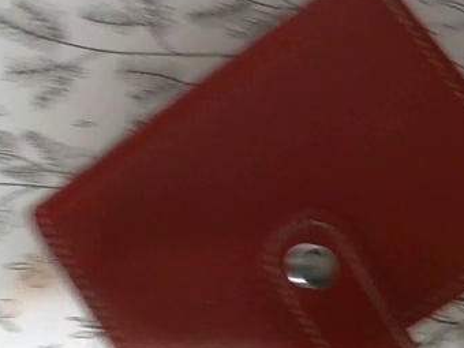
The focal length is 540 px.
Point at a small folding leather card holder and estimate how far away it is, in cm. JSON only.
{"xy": [255, 246], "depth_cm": 12.3}
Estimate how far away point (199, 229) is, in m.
0.126
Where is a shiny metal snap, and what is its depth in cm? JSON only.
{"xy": [310, 265], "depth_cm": 11.9}
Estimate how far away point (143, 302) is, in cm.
12.8
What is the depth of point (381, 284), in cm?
11.9
